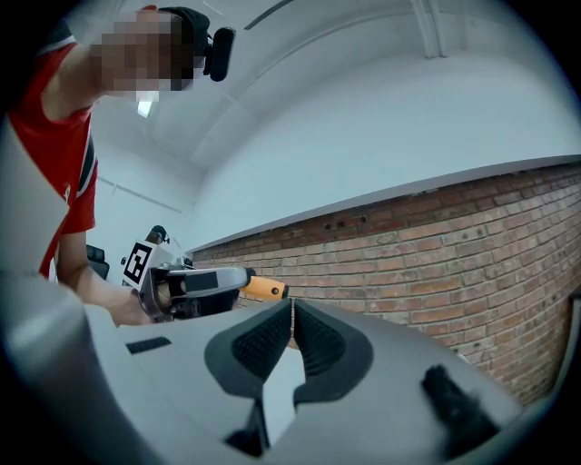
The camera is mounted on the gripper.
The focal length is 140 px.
(1) Which lies at the greater depth: point (x=376, y=152) or point (x=250, y=111)?
Solution: Point (x=250, y=111), it's more distant.
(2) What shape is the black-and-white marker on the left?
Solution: It's square.
(3) Depth reading at the point seen at (x=266, y=290)? (Unit: feet)
Solution: I'd estimate 0.5 feet.
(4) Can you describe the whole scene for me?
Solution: Two dark ridged gripper fingers point into a wide-angle view of a pale surface, with a black object lying off to the right. On the left, a person in a red short-sleeved top and dark cap has an arm by a device carrying a square black-and-white marker. Behind them is a brick wall with a plain white wall and ceiling above.
(5) Point (x=181, y=178) is how far from the camera? (Unit: feet)
Solution: It's about 7.0 feet away.
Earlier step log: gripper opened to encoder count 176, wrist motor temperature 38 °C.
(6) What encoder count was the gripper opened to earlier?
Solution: The gripper was opened to encoder count 176.
(7) depth of point (x=196, y=153)
(Unit: feet)
Solution: Roughly 6.8 feet from the viewpoint.
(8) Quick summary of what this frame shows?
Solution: A fisheye view from a gripper over a pale surface, with a person in a red top on the left and a brick wall behind.
